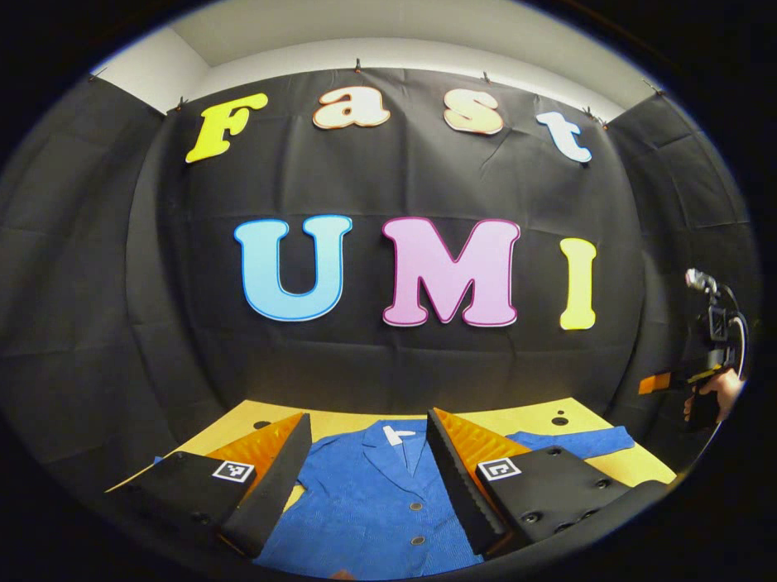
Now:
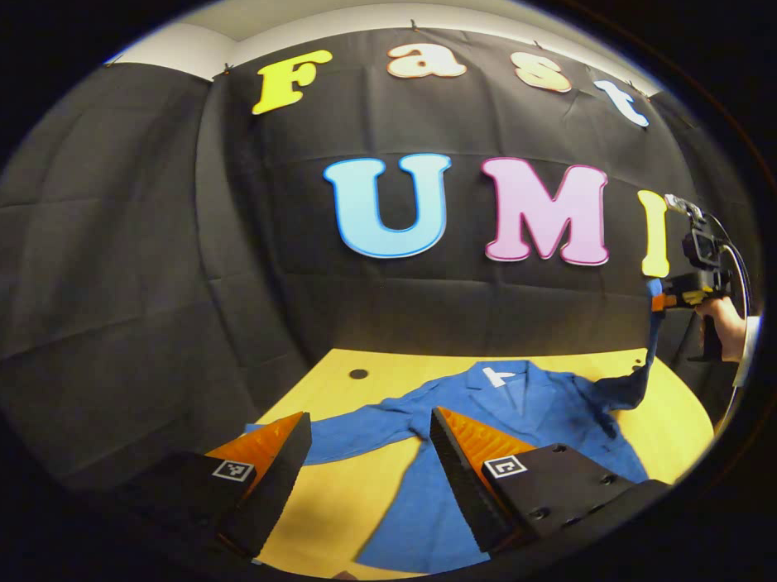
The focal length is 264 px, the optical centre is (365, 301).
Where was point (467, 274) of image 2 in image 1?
[366, 338]
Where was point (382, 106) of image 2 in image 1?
[298, 161]
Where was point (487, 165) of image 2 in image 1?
[388, 227]
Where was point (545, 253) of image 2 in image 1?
[445, 317]
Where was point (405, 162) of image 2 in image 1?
[308, 224]
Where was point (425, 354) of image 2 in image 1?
[330, 410]
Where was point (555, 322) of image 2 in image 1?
[460, 382]
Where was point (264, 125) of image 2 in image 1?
[192, 175]
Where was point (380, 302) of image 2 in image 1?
[282, 360]
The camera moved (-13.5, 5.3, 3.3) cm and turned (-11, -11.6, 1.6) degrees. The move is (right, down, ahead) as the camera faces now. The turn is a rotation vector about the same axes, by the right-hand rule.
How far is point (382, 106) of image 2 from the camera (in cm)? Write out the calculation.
Same point in image 1: (298, 161)
Lens distortion: too large to triangulate
Depth by eye ≈ 54.8 cm
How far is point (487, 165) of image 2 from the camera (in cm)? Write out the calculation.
Same point in image 1: (388, 227)
Lens distortion: too large to triangulate
Depth by eye ≈ 53.8 cm
